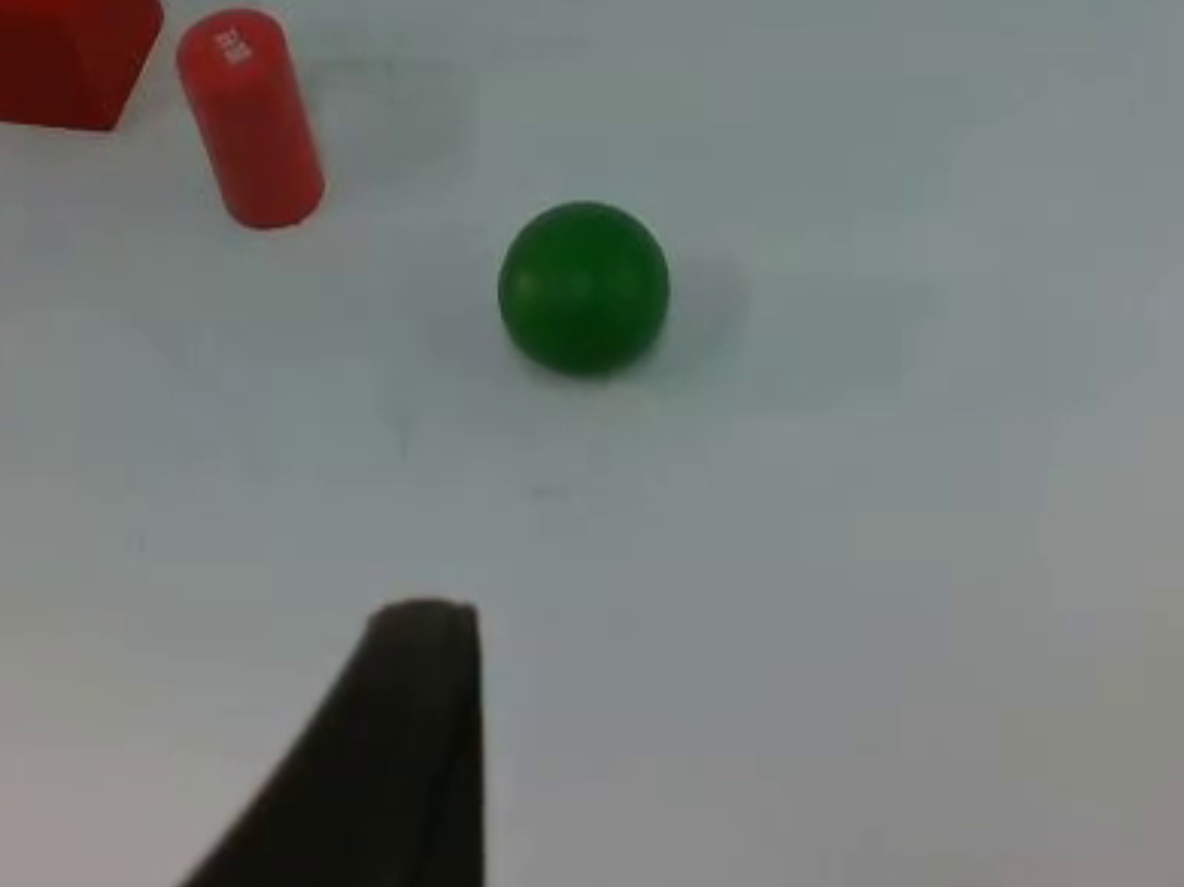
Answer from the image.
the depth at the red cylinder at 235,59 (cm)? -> Estimated at 47.3 centimetres.
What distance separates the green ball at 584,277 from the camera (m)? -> Estimated at 0.453 metres.
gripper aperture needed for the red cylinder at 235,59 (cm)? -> Best guess: 2.7 centimetres.
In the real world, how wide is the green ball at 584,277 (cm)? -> Close to 4.2 centimetres.
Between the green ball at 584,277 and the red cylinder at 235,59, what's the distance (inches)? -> Straight line: 4.2 inches.
